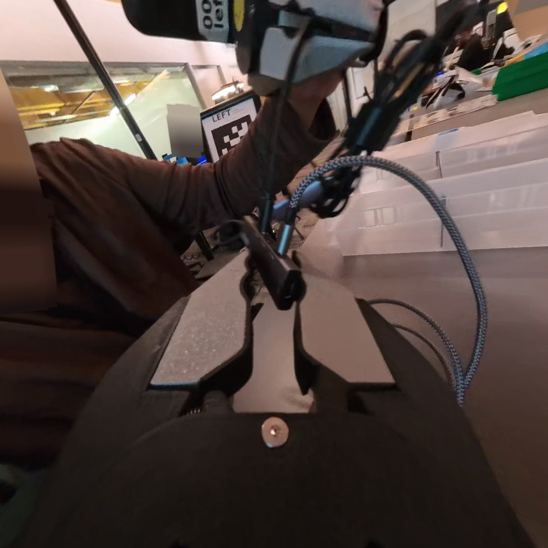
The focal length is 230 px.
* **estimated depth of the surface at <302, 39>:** 12 cm
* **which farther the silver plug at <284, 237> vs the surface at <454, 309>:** The surface at <454, 309>
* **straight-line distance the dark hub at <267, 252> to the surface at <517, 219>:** 30 cm
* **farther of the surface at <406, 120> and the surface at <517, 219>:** The surface at <406, 120>
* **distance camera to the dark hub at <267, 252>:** 12 cm
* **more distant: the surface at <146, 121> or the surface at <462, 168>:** The surface at <146, 121>
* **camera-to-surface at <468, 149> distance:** 38 cm
